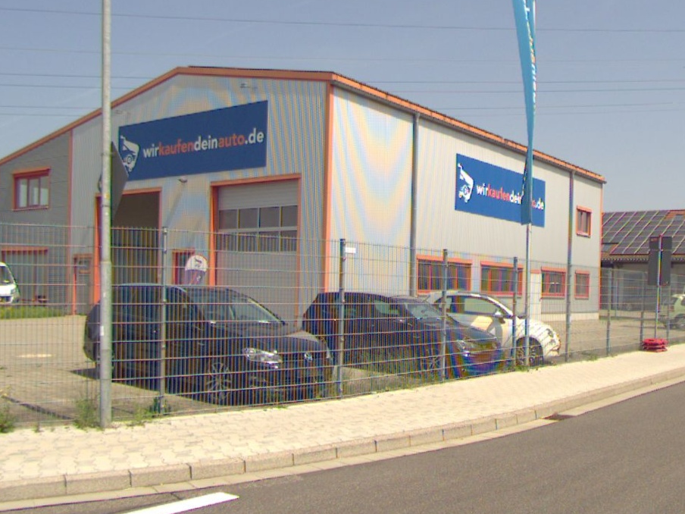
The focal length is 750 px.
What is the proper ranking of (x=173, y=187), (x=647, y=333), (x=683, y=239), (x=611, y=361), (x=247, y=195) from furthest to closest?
1. (x=683, y=239)
2. (x=173, y=187)
3. (x=247, y=195)
4. (x=647, y=333)
5. (x=611, y=361)

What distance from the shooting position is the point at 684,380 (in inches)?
515

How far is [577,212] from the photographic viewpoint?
38.2m

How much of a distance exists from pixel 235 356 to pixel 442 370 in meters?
4.22

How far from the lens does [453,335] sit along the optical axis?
12.9 meters

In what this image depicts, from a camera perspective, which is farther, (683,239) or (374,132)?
(683,239)

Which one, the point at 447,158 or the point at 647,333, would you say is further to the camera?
the point at 447,158

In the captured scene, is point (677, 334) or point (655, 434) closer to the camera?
point (655, 434)

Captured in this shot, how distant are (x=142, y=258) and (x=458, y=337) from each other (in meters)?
24.0

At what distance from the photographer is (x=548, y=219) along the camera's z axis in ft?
115

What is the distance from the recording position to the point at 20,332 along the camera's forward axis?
2025 cm

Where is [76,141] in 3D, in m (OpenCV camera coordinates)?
(-10.66, -4.47, 30.99)

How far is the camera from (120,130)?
29.1 metres

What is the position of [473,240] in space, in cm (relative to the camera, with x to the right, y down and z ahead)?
(523, -62, 2947)

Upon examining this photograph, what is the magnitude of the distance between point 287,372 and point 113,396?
2307 mm

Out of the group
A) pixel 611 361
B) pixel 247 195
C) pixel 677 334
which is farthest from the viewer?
pixel 247 195

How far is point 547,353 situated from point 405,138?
486 inches

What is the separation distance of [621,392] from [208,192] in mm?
17324

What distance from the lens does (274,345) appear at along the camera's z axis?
371 inches

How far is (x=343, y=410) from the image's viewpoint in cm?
899

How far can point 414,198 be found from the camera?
26297 millimetres

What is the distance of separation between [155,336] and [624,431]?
17.8ft

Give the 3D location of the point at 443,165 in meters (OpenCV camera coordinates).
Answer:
(3.78, -3.27, 27.78)
